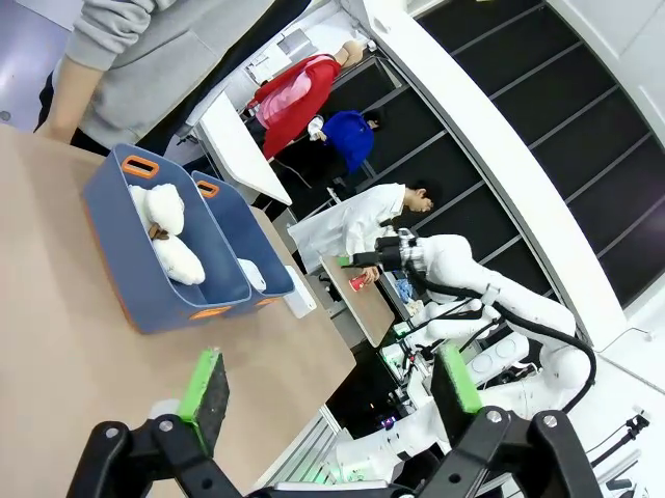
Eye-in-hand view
1. How far is the spot at pixel x=599, y=221 from where the picture was taken? I need it in m. Just the number.
3.21
2. From this vantage point, how far off is the spot at pixel x=541, y=99? I need it in m. Just the number.
3.56
3. From the camera, how far is the spot at pixel x=536, y=64? I need it in m. Just the number.
3.61
